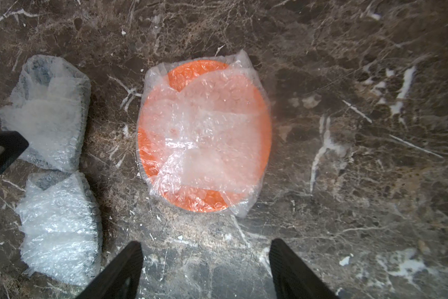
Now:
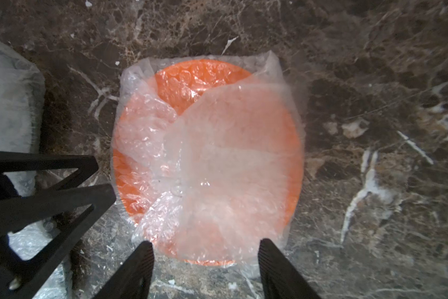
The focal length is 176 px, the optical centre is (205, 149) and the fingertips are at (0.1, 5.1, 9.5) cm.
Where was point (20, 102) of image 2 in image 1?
[75, 100]
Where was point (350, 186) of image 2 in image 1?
[312, 145]
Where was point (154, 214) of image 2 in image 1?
[166, 172]
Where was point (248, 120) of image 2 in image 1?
[228, 94]
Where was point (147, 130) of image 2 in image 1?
[162, 108]
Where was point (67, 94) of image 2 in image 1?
[106, 95]
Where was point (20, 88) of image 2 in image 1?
[76, 91]
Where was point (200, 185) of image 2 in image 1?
[197, 141]
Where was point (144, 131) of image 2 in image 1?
[160, 108]
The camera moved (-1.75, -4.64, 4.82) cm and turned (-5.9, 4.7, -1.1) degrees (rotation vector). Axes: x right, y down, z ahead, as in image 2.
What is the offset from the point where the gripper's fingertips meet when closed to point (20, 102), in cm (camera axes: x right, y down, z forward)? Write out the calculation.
Same point in image 1: (75, 100)
Lens distortion: small
With the camera's turn undone = (75, 100) rotated by (5.9, -4.7, 1.1) degrees = (47, 73)
Disparity in y = 73 - 102 = -29 px
Pixels from centre = 73 - 149 = -76 px
Depth = (focal length * move down - pixels from centre * move ahead) / disparity = (176 * (-4.64) - (-76) * 4.82) / (-29) = (-816.64 - (-366.32)) / (-29) = -450.32 / (-29) = 15.5 cm
Right of the camera: about -16.4 cm
Down from the camera: about -3.8 cm
Offset = (right, down, depth) - fingertips = (-16.4, -3.8, 15.5) - (0.1, 5.1, 9.5) = (-16.5, -8.9, 6.0) cm
Between the fingers? no
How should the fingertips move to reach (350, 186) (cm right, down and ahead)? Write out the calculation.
Same point in image 1: (312, 145)
Lens distortion: small
With the camera's turn undone = (312, 145) rotated by (5.9, -4.7, 1.1) degrees = (294, 129)
Disparity in y = 129 - 186 = -57 px
Pixels from centre = 129 - 149 = -20 px
Depth = (focal length * move down - pixels from centre * move ahead) / disparity = (176 * (-4.64) - (-20) * 4.82) / (-57) = (-816.64 - (-96.4)) / (-57) = -720.24 / (-57) = 12.6 cm
Right of the camera: about 10.4 cm
Down from the camera: about 2.5 cm
Offset = (right, down, depth) - fingertips = (10.4, 2.5, 12.6) - (0.1, 5.1, 9.5) = (10.3, -2.6, 3.1) cm
Between the fingers? no
